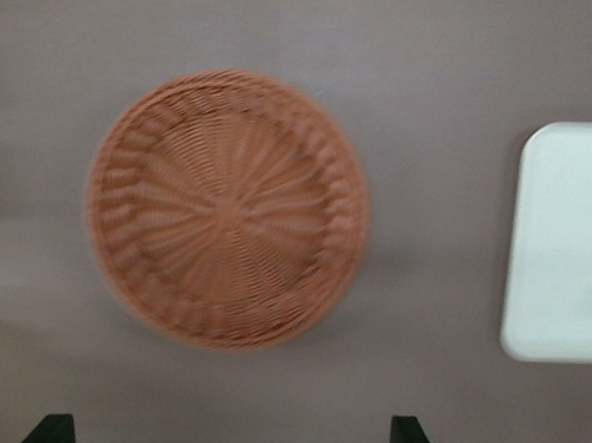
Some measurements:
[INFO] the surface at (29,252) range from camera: 62 centimeters
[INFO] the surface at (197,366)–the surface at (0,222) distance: 29 centimeters
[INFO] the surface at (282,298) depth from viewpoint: 60 centimeters
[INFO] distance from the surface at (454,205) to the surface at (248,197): 23 centimeters
